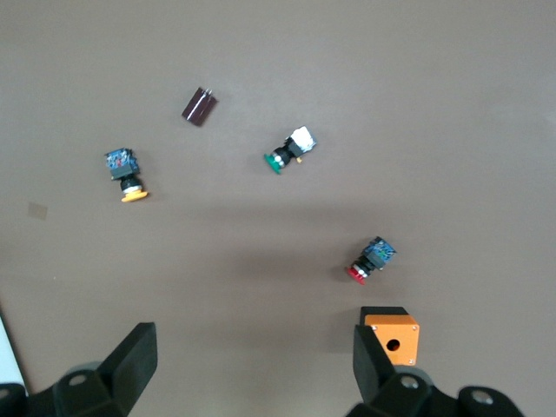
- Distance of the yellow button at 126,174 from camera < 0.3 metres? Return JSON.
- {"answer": false}
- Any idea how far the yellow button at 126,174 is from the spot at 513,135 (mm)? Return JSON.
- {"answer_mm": 612}
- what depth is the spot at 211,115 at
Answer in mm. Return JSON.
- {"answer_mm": 523}
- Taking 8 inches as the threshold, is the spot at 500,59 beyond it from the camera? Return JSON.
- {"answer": true}
